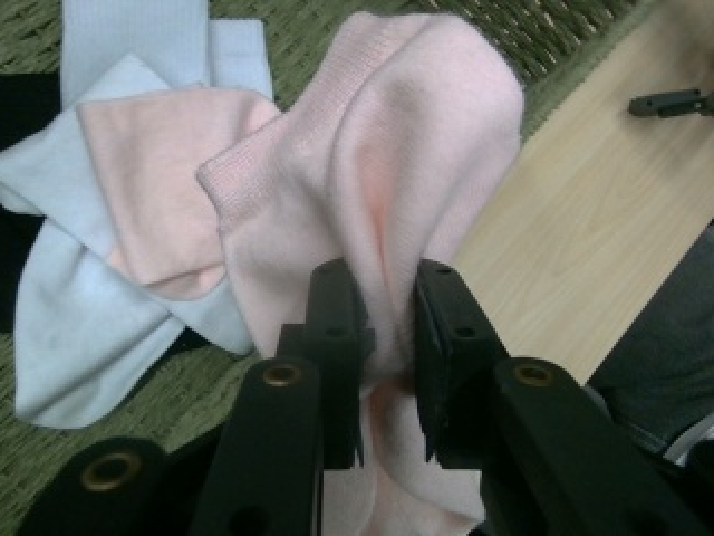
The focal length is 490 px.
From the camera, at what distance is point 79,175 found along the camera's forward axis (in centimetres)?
21.0

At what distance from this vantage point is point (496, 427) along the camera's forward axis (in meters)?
0.076

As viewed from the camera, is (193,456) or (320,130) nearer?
(193,456)

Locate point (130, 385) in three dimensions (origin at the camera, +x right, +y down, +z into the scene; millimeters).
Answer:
(-106, 55, 221)

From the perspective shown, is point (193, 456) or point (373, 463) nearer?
point (193, 456)

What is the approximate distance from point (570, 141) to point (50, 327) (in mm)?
334

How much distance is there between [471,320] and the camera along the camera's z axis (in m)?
0.084

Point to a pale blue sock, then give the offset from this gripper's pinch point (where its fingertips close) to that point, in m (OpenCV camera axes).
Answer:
(72,324), offset (-0.130, 0.018, 0.093)

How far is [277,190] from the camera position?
127mm

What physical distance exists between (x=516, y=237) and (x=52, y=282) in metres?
0.269

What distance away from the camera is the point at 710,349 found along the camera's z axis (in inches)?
17.47

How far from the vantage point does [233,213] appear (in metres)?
0.135

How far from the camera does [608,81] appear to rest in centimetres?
35.5

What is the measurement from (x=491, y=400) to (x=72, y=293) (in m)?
0.203

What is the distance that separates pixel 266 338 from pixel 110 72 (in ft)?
0.506

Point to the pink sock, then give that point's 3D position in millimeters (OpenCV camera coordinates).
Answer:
(398,168), at (8, -20, 99)

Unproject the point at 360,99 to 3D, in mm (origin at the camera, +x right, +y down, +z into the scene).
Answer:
(1, -34, 98)

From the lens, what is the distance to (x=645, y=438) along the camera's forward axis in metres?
0.457

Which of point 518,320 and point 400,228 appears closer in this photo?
point 400,228
